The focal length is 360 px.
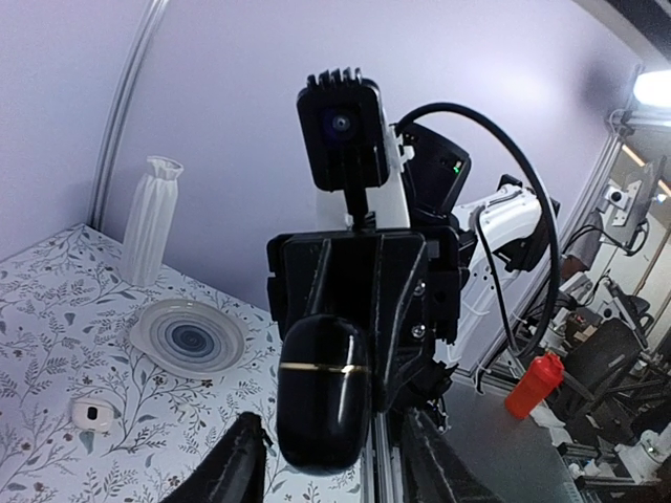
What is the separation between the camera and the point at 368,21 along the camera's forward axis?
0.588 metres

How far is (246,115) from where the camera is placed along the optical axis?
0.661m

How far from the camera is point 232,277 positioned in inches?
30.35

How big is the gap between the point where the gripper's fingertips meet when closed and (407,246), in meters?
0.084

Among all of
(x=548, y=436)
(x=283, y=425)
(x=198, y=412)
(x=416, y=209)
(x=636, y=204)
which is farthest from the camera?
(x=548, y=436)

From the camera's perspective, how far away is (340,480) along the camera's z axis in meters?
0.427

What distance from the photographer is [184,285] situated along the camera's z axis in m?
0.689

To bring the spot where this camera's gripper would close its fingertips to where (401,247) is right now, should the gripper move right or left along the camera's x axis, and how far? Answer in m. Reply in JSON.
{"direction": "right", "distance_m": 0.029}

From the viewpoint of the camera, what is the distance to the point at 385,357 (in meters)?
0.111

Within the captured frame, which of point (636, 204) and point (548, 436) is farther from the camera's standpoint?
point (548, 436)

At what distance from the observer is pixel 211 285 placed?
780mm

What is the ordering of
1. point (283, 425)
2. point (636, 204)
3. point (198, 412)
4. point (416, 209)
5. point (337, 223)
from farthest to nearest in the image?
point (636, 204)
point (198, 412)
point (416, 209)
point (337, 223)
point (283, 425)

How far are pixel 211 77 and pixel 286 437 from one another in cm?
72.2

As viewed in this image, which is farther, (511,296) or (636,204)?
(511,296)

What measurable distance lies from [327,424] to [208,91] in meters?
0.719

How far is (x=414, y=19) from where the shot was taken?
22.86 inches

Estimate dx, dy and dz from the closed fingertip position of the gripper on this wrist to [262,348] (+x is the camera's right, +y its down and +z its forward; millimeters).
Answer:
(-127, 134, 535)

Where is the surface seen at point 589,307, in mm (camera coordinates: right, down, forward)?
(649, 154, 734)

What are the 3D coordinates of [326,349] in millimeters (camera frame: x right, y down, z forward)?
(-1, 24, 80)

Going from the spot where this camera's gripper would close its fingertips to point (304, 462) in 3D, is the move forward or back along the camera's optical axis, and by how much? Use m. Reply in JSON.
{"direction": "back", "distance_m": 0.020}

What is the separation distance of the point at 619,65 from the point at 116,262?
1.184 meters

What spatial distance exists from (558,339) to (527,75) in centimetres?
104.2

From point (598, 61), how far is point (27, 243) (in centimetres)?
124.9

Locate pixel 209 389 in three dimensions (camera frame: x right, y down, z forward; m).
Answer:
(-0.183, 0.213, 0.484)

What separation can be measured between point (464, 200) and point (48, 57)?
2.661 ft

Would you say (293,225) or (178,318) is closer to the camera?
(178,318)

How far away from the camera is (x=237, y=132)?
67.2 centimetres
